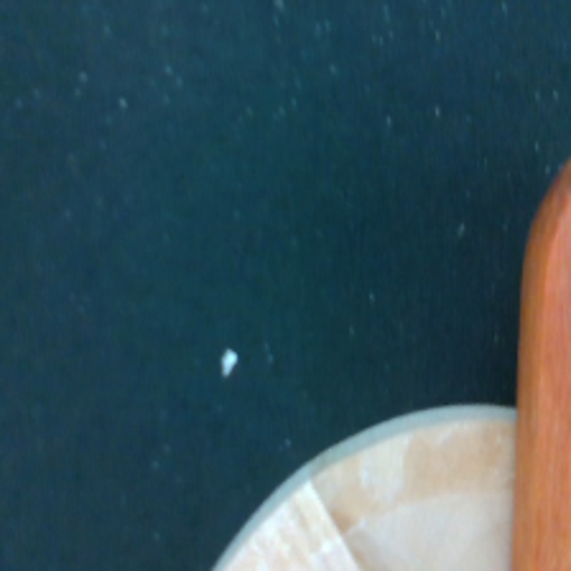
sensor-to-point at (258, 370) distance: 11.0 centimeters.
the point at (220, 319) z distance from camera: 11.0 centimeters.
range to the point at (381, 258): 10.9 centimeters.
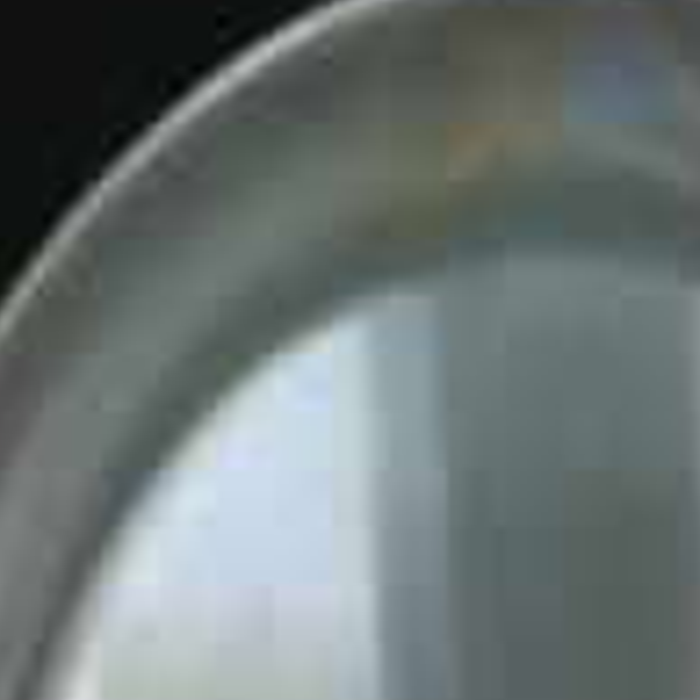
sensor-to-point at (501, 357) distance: 18.8 centimeters.
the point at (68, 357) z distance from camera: 18.7 centimeters.
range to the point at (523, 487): 18.8 centimeters.
